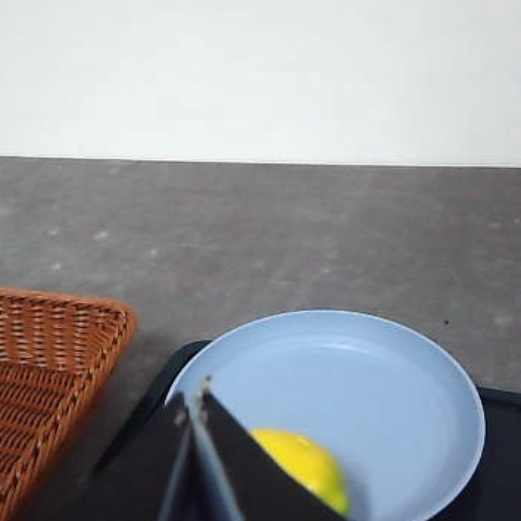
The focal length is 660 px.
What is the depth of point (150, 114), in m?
0.834
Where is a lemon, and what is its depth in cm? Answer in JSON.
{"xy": [305, 459], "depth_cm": 34.8}
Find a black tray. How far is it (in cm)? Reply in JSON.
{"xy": [508, 501], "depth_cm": 36.9}
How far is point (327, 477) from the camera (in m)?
0.345
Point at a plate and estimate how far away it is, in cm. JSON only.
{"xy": [351, 380], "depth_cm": 45.3}
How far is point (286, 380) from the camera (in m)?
0.464
